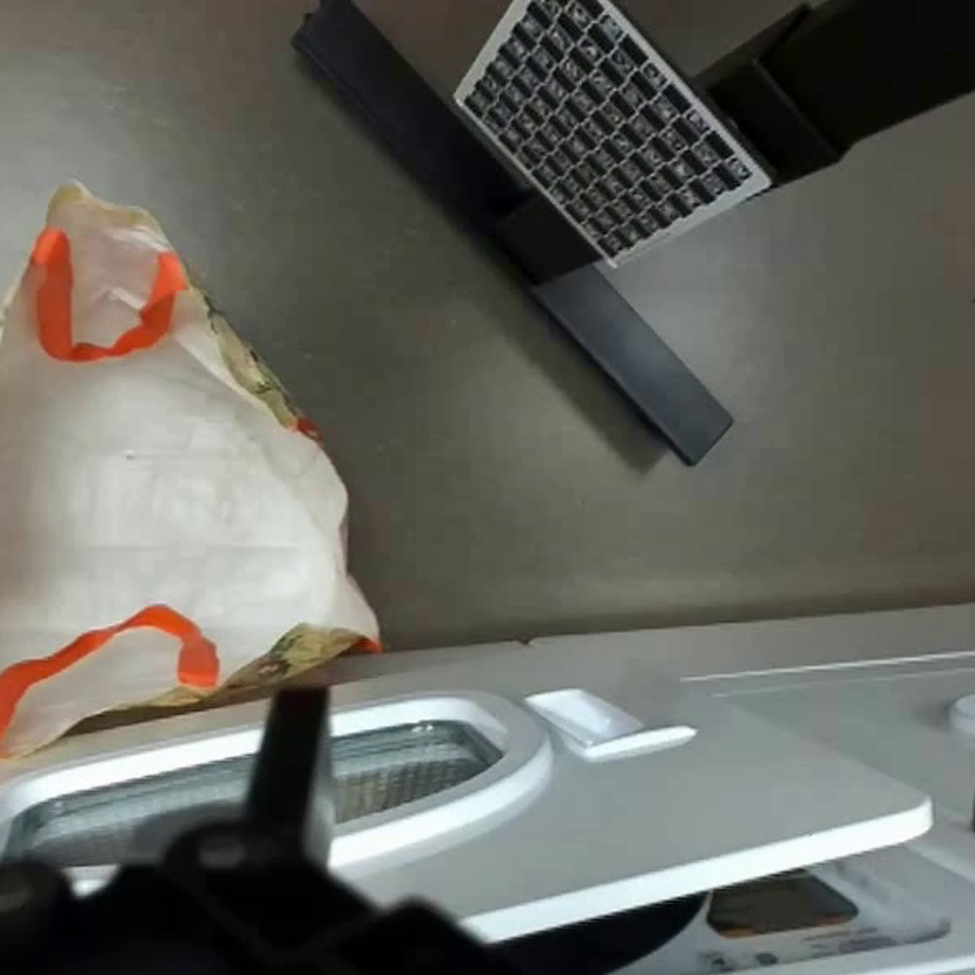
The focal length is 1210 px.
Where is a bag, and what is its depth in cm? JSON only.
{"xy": [106, 570], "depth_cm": 125.7}
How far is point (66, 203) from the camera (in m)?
0.879
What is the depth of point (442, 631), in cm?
138.0
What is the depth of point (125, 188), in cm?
123.3
